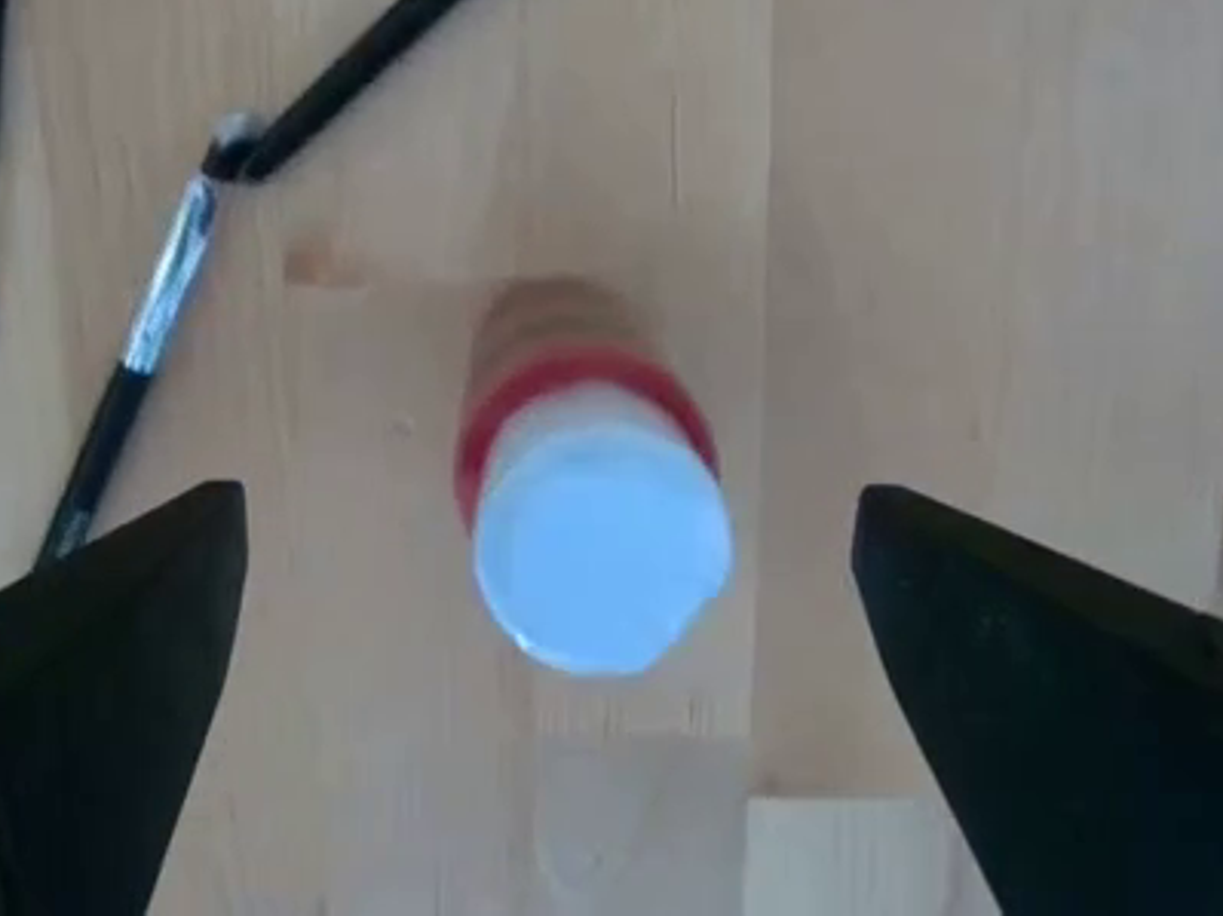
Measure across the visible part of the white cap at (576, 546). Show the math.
Real span ≈ 2.6 cm
Opposite edges: (501, 622), (683, 440)
Span in the image = √((683 − 501)² + (622 − 440)²) = 257 px
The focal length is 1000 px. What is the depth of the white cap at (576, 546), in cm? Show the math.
Distance = focal length × real span / span in the image = 1000 × 2.6 / 257 = 10.1 cm
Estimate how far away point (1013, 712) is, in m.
0.081
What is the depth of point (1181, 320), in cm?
19.2
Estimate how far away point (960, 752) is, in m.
0.088
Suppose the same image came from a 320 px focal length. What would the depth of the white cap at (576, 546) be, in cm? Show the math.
Distance = focal length × real span / span in the image = 320 × 2.6 / 257 = 3.2 cm
